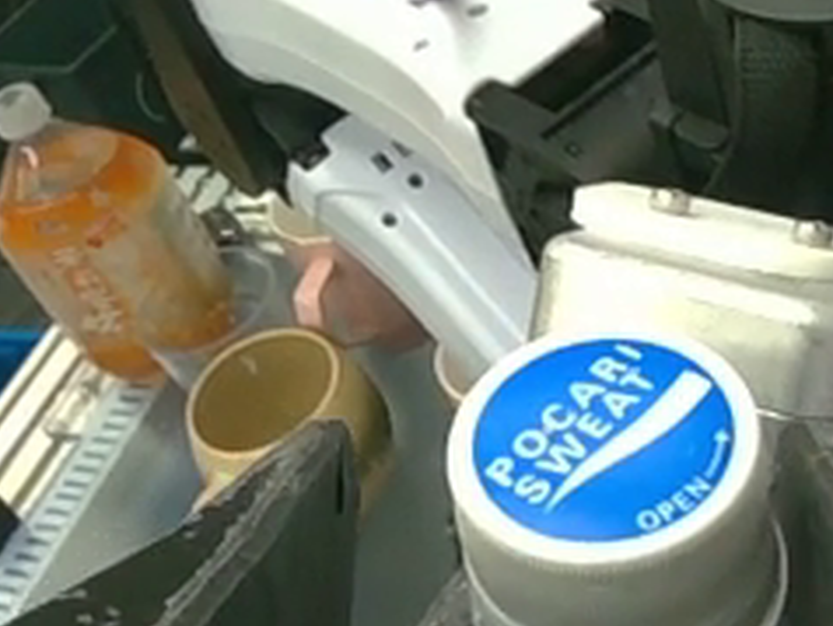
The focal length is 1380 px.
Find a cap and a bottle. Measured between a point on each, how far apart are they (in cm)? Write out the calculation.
Cap: pixel (607, 456), depth: about 12.1 cm
Bottle: pixel (103, 232), depth: about 78.5 cm
Offset across the image: about 27.3 cm
Depth offset = 78.5 - 12.1 = 66.4 cm
Total distance = sqrt(offset across the image^2 + depth offset^2) = sqrt(27.3^2 + 66.4^2) = 71.8 cm
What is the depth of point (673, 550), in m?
0.115
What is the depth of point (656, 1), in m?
0.268
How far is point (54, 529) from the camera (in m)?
0.806
